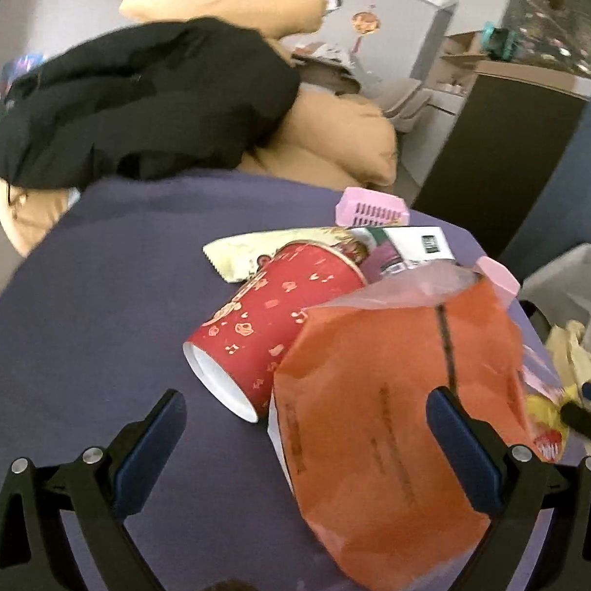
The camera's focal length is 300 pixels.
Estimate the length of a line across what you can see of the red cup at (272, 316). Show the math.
Actual span ≈ 9.6 cm
Endpoints: (213, 394), (327, 246)
Span in pixels = √((327 - 213)² + (394 - 246)²) = 187 px
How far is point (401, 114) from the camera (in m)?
1.764
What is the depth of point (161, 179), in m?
0.295
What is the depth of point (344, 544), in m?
0.095
